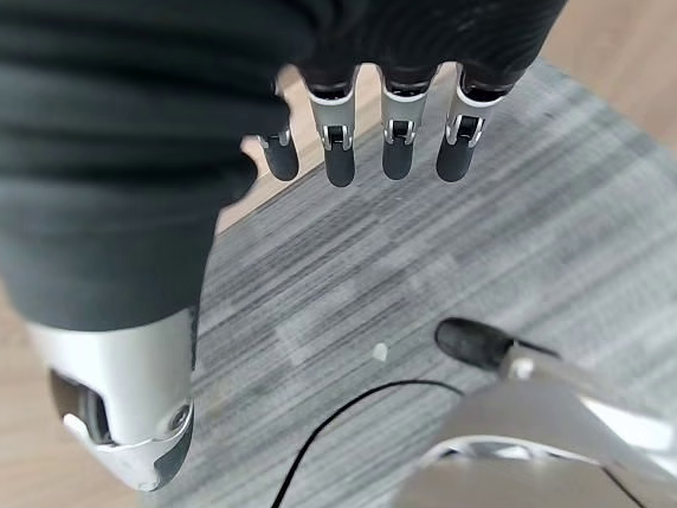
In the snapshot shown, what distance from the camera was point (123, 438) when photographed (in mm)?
70

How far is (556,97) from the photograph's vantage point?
2.013 ft

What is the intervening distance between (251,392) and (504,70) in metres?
0.620

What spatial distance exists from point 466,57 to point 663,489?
0.478ft

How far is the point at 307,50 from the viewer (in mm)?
57

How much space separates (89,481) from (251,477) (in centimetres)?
23.0

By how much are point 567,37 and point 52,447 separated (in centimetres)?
87.2

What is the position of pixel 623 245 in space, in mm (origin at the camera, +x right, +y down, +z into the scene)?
(414, -12, 563)

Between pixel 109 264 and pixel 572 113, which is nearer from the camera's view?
pixel 109 264

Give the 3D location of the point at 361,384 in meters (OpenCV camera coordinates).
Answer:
(0.036, 0.205, 0.589)

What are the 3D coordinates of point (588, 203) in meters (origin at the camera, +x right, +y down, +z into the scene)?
(0.375, -0.077, 0.580)

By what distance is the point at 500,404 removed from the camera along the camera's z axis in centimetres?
18.6

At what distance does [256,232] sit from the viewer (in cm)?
66.9

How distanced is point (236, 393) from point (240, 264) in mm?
221

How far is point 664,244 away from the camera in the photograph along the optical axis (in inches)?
21.85

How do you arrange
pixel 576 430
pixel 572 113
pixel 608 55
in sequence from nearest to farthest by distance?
pixel 576 430 → pixel 608 55 → pixel 572 113

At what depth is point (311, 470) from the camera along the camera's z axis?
57.9 cm

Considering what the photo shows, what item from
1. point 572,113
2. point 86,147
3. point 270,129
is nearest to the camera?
point 86,147

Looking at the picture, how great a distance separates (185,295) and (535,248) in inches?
24.12

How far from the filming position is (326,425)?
0.588 metres

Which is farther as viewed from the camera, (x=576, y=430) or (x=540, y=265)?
(x=540, y=265)

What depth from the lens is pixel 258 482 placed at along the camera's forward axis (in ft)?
1.936
